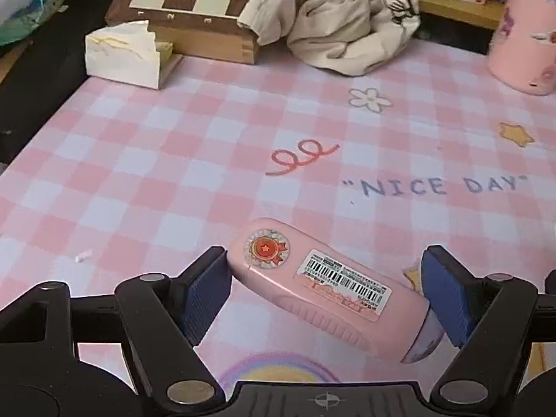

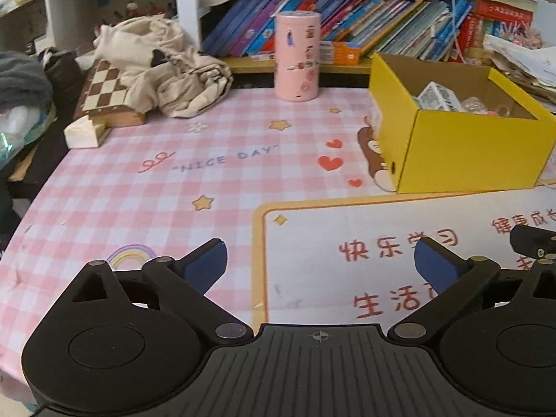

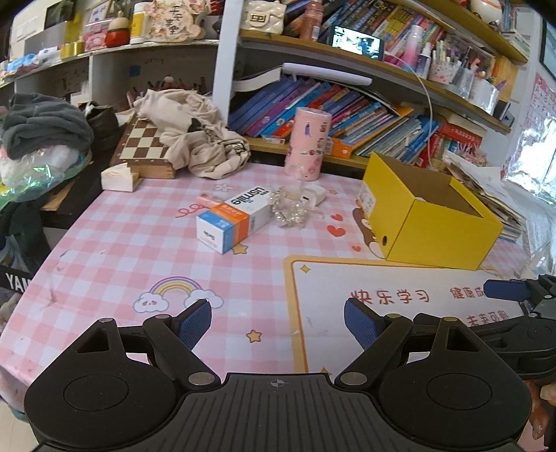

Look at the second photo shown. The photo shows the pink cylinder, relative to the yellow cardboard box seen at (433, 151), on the left.
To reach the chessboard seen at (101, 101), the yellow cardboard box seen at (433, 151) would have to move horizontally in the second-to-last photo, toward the left.
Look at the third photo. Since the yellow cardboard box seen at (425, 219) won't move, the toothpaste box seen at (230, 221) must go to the right in the image to meet it.
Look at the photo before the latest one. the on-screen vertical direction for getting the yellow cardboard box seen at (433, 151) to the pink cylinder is up
